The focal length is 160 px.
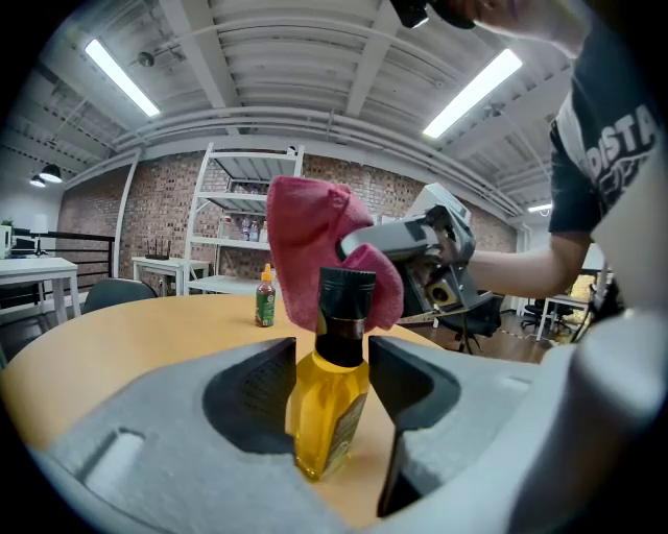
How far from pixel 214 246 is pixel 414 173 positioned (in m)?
3.187

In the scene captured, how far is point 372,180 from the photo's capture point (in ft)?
6.924

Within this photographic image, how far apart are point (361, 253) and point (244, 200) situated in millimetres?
1649

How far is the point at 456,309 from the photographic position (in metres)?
0.138

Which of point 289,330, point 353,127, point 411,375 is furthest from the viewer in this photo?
point 353,127

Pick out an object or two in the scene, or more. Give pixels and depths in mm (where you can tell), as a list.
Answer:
- black cap (344, 299): 81 mm
- cloth (306, 235): 123 mm
- bottle (329, 407)

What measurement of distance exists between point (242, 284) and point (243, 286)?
0.089m

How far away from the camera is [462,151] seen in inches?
63.18

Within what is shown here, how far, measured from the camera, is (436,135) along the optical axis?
4.020 ft

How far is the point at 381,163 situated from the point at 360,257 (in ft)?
8.571

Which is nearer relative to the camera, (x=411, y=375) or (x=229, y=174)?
(x=411, y=375)

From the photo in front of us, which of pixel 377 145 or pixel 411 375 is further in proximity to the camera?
pixel 377 145

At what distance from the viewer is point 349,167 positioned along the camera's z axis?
204.3 cm

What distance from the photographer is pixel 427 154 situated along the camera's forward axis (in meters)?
2.030

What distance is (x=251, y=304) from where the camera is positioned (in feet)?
1.933

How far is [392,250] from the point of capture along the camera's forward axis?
12.2 centimetres

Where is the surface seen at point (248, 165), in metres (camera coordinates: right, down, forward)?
(-0.903, -1.045, 1.407)

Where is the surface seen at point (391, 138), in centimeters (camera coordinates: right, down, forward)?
(83.2, -178.1, 182.1)
